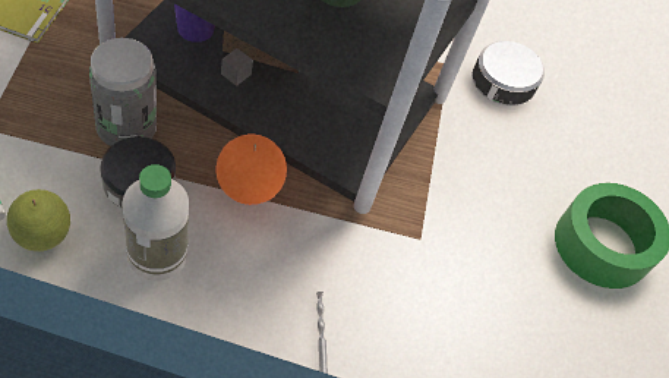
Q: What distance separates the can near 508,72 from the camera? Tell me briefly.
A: 43.0 inches from the camera.
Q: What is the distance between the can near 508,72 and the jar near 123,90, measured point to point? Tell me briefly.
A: Straight line: 19.4 inches.
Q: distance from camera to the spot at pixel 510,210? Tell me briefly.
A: Roughly 40.1 inches.
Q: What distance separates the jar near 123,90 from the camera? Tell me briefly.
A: Depth: 34.8 inches.
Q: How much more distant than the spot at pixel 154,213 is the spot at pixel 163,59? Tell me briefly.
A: Roughly 9.6 inches farther from the camera.
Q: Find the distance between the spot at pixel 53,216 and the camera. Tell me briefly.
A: Somewhere near 33.4 inches.
